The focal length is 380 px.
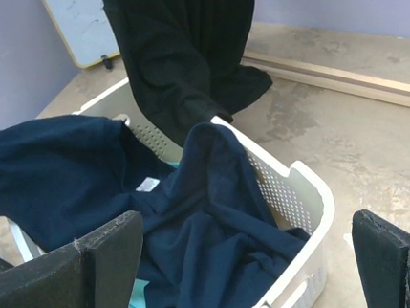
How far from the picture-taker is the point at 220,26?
691mm

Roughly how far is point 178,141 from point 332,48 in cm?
42.5

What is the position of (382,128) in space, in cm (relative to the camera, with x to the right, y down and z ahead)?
(29.7, -4.3, 60.0)

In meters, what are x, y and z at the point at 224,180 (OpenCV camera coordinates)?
(0.026, 0.034, 0.484)

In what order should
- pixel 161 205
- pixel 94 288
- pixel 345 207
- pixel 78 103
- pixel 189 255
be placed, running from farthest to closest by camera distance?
1. pixel 78 103
2. pixel 345 207
3. pixel 161 205
4. pixel 189 255
5. pixel 94 288

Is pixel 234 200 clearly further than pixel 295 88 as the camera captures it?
No

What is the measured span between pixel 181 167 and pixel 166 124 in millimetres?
90

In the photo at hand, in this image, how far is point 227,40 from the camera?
0.714 m

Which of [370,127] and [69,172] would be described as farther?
[370,127]

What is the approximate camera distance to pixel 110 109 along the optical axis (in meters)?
0.555

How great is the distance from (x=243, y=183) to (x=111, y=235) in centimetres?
36.8

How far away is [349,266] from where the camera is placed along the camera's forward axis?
479mm

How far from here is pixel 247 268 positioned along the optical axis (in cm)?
42.7

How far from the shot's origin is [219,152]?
48.0 cm

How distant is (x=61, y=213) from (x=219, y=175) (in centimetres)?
19.6

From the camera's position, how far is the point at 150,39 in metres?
0.503

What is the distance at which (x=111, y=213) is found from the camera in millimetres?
479

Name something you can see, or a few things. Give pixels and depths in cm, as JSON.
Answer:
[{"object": "navy shirt", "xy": [62, 172], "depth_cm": 49.4}]
